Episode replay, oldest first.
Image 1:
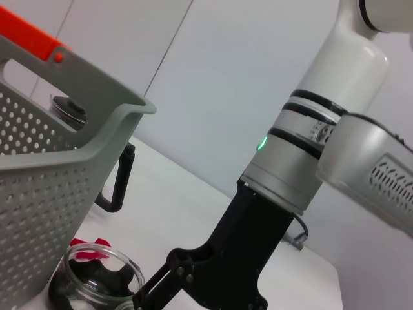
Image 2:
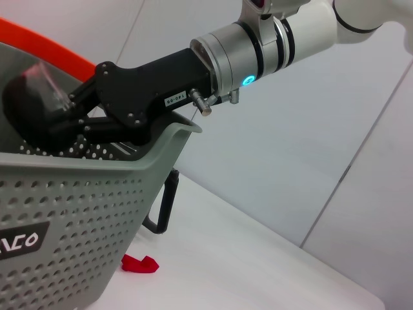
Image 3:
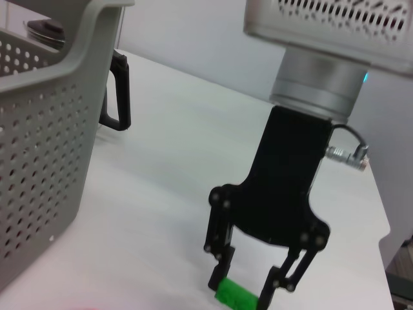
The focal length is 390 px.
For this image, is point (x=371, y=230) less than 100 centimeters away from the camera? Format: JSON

{"value": true}

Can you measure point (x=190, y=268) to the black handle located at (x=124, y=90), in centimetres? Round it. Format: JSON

{"value_cm": 23}

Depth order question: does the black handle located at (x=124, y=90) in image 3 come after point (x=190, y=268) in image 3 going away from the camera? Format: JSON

{"value": true}

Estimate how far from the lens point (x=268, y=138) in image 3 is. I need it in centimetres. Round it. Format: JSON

{"value_cm": 26}

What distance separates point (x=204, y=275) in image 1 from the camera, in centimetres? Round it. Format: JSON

{"value_cm": 32}

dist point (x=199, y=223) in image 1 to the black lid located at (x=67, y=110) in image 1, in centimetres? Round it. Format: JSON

{"value_cm": 31}

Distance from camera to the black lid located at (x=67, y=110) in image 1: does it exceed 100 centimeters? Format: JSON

{"value": false}

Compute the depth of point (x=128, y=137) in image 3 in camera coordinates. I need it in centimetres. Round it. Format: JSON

{"value_cm": 53}

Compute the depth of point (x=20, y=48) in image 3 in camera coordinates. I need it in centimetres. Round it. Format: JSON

{"value_cm": 34}

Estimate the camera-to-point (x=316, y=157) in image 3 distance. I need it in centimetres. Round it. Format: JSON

{"value_cm": 25}

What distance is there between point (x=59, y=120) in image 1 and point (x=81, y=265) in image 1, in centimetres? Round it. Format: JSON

{"value_cm": 14}

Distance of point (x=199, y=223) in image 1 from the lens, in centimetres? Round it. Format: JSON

{"value_cm": 68}

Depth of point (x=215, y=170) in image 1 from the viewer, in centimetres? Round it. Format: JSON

{"value_cm": 91}

